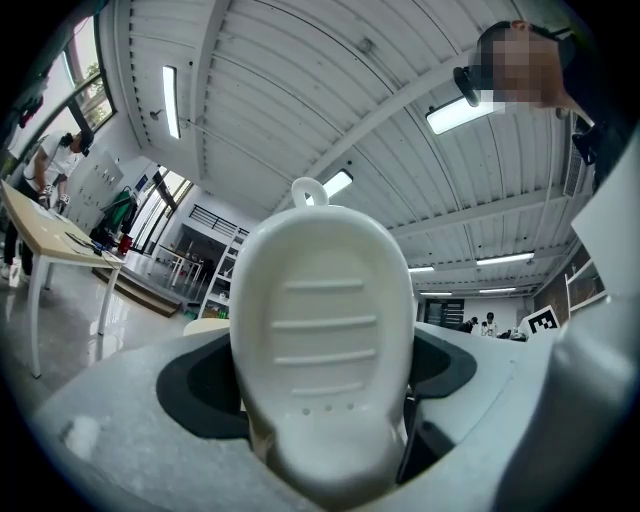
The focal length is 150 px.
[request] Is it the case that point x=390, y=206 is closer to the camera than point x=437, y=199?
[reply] no
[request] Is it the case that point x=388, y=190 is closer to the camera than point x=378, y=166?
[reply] no
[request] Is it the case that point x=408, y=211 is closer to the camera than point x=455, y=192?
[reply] no
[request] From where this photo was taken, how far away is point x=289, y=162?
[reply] 2.04m
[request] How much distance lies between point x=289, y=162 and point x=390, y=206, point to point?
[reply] 1.74m
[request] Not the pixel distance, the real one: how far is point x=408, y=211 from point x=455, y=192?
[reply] 0.79m
